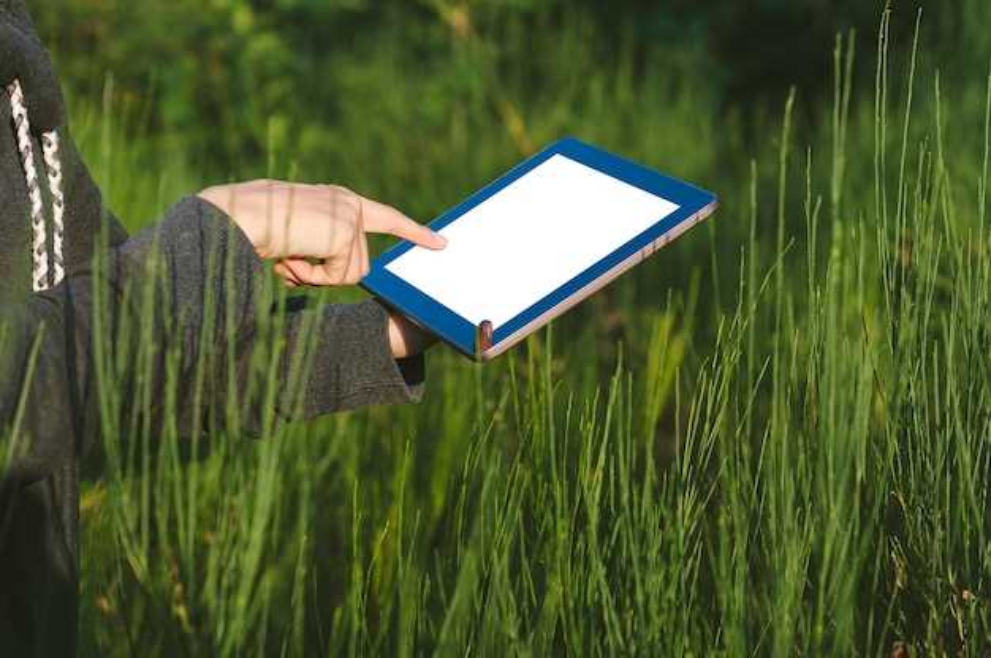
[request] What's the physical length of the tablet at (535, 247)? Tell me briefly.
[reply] In real life, the tablet at (535, 247) is about 0.23 m long.
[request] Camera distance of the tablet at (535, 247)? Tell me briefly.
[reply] The distance between the lens and the tablet at (535, 247) is 1.61 m.
